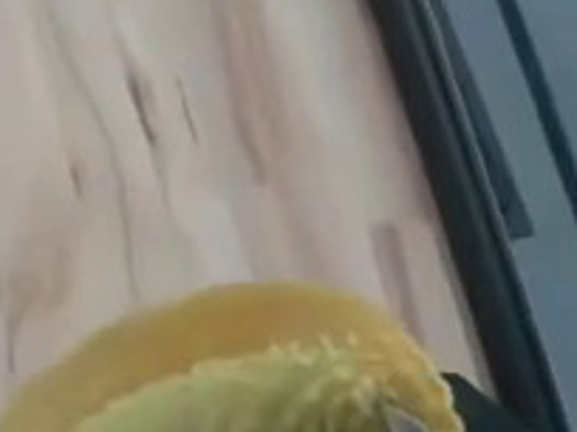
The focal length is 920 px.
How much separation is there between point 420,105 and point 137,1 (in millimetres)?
149

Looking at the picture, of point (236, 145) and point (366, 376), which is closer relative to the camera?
point (366, 376)

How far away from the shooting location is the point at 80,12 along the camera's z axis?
0.37 metres

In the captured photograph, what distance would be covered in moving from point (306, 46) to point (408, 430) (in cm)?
36.0

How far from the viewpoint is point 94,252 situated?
0.33 meters

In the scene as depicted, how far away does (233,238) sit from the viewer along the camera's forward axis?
371 mm

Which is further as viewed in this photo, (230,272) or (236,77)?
(236,77)

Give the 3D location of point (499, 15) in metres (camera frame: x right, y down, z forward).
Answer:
(0.468, -0.443, 2.031)

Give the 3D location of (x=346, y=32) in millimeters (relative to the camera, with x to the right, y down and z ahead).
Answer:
(29, -89, 451)

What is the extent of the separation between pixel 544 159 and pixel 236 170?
1667mm

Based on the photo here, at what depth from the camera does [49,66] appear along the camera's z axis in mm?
349

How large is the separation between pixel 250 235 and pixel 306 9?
12.6cm

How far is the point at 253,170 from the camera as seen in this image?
389 mm

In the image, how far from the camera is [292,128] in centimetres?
41.0

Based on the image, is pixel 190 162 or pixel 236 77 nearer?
pixel 190 162

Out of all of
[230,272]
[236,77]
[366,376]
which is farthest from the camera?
[236,77]

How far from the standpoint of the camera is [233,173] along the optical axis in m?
0.38

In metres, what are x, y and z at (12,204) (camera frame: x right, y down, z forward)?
(-0.096, -0.004, 0.322)

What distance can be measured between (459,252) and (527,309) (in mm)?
42

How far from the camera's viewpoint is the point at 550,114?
2.02m

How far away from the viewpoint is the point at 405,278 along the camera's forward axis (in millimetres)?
419

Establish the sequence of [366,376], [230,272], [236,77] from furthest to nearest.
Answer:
[236,77] > [230,272] > [366,376]

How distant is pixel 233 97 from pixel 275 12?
2.23 inches
